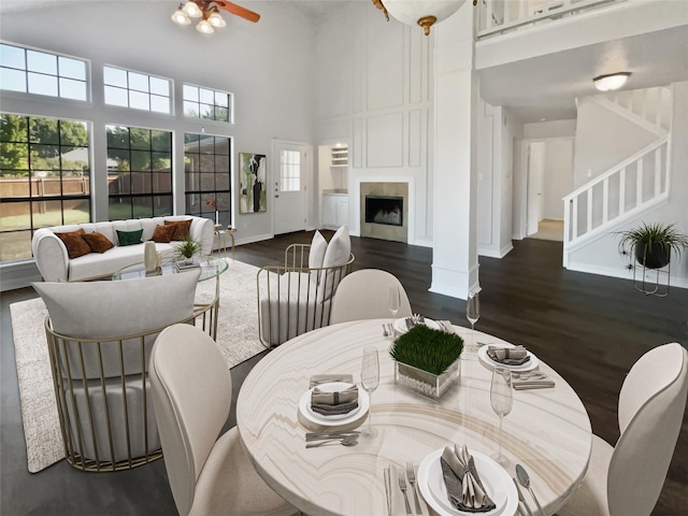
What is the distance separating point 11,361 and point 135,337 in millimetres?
2053

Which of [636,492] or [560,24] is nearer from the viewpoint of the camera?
[636,492]

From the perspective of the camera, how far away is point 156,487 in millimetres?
1705

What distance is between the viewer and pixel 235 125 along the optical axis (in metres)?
7.54

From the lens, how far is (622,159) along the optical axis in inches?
226

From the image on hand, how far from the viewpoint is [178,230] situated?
5.79 meters

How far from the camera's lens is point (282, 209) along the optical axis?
8.78 m

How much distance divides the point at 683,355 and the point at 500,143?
6.00 metres

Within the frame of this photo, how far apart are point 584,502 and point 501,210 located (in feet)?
19.7

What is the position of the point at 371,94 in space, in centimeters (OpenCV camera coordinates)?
(59, -354, 828)

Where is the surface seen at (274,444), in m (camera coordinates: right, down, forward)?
(-0.18, 0.47, 0.98)

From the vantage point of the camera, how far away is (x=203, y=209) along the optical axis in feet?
23.8

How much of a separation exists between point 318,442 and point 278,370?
0.39 m

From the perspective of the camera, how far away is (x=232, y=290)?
4664 millimetres

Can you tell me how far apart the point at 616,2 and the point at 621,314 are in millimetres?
2853

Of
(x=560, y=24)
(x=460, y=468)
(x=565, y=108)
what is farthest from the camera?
(x=565, y=108)

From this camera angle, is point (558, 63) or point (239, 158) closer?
point (558, 63)

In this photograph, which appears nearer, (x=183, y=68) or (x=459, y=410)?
(x=459, y=410)

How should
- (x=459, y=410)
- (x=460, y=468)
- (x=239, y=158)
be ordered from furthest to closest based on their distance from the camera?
(x=239, y=158), (x=459, y=410), (x=460, y=468)

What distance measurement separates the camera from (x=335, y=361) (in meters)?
1.38

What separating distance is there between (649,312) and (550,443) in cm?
386

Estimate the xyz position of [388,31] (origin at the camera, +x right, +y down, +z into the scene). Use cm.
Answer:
(91, -463, 786)

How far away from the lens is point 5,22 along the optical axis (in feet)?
15.2
